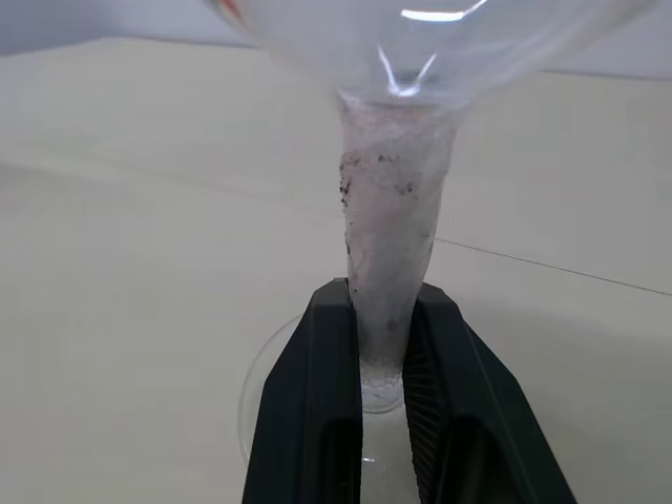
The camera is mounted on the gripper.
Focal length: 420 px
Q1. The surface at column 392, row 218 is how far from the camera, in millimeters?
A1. 63 millimeters

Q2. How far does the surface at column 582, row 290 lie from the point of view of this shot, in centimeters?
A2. 15.4 centimeters

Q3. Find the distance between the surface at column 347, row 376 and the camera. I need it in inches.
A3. 2.5 inches

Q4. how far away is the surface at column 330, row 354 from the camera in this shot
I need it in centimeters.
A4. 6.6 centimeters

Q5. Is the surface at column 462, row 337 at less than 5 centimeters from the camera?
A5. no

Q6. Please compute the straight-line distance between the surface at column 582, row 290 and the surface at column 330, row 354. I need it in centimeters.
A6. 13.0 centimeters

